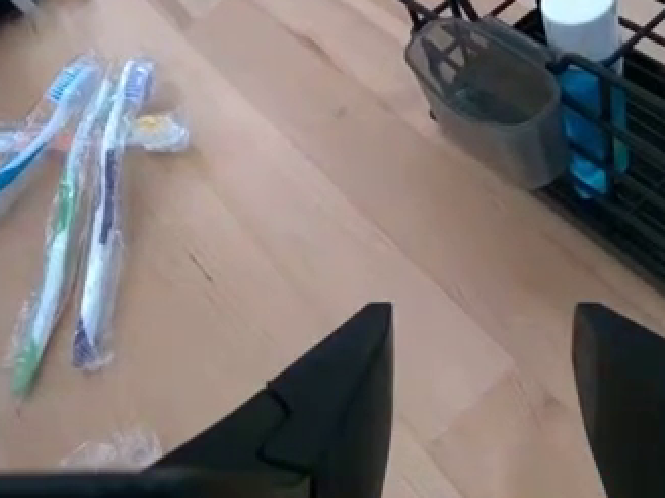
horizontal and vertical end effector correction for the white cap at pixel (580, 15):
right by 3 cm, up by 4 cm
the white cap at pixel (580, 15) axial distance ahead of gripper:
11 cm
